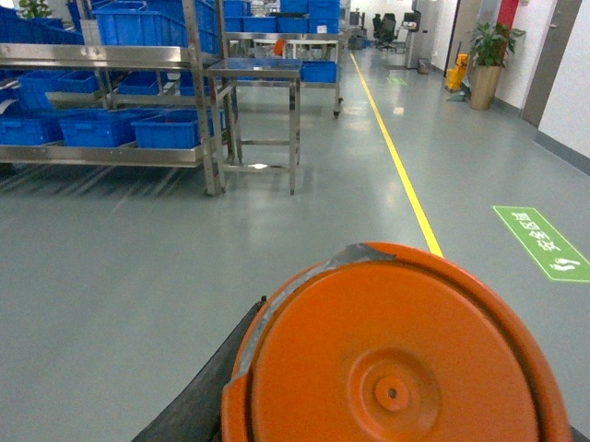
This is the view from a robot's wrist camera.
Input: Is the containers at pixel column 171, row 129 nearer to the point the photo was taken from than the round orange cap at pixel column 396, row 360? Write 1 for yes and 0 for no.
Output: 0
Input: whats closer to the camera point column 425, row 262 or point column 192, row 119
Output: point column 425, row 262
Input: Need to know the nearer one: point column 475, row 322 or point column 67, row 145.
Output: point column 475, row 322
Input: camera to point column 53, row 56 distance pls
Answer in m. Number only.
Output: 1.904
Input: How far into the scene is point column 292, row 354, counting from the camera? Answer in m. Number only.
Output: 0.077
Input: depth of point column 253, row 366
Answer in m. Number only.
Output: 0.076
